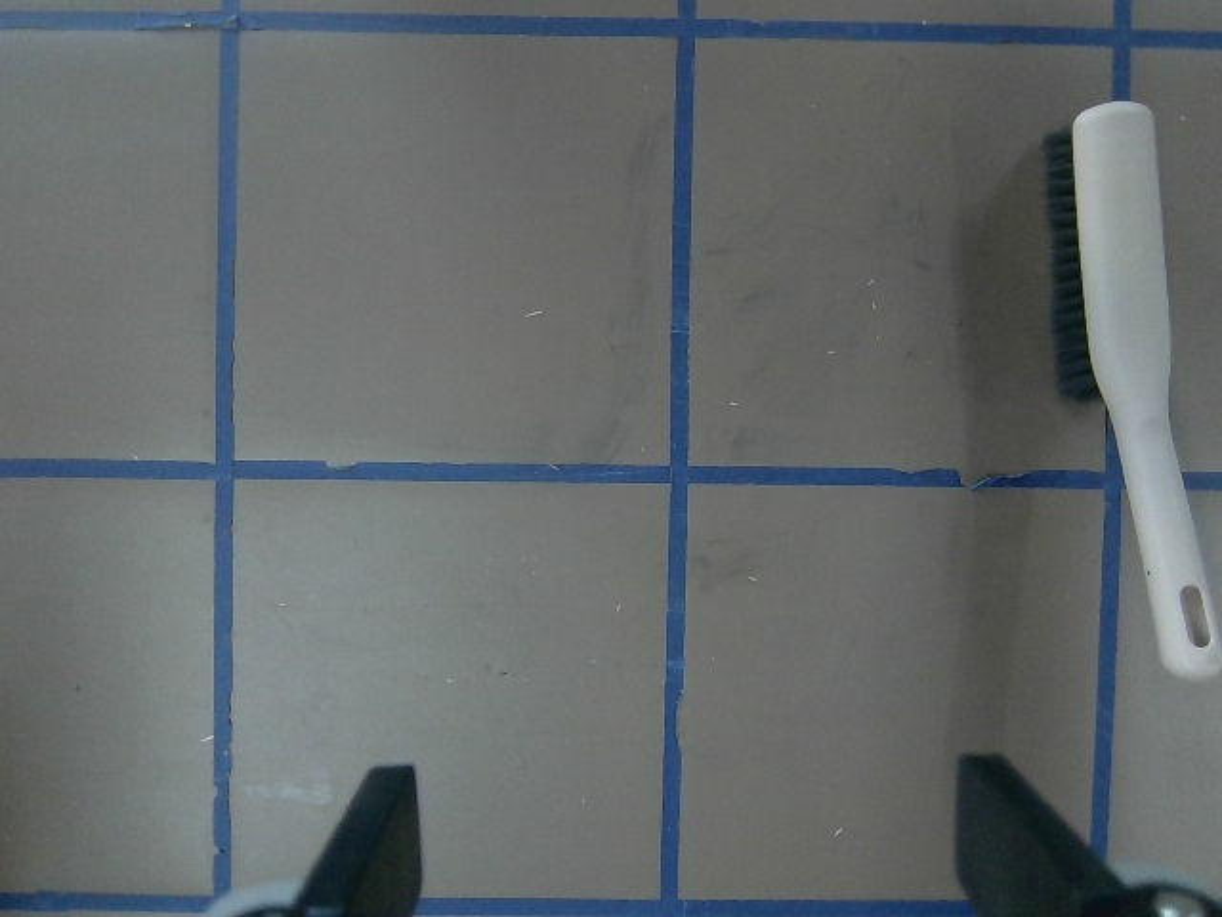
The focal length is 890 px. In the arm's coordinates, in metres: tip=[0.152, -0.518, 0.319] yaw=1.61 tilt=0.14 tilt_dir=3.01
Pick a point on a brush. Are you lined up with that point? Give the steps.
Brush: pixel (1104, 209)
Where the gripper would land: (629, 588)
Gap right in the image ≈ 0.228 m
Gap up in the image ≈ 0.182 m
Image right, in the arm's axes = (cos(yaw), sin(yaw)) = (cos(1.61), sin(1.61)) = (-0.039, 0.999)
Image up, in the arm's axes = (-sin(yaw), cos(yaw)) = (-0.999, -0.039)
Move = gap right × image right + gap up × image up = 0.228 × (-0.039, 0.999) + 0.182 × (-0.999, -0.039) = (-0.191, 0.221) m
Goal = tip + move = (0.152, -0.518) + (-0.191, 0.221) = (-0.039, -0.297) m
Distance to move = √((-0.191)² + 0.221²) = 0.292 m
Lined up (within 0.02 m)? 0.292 ≥ 0.02, so no
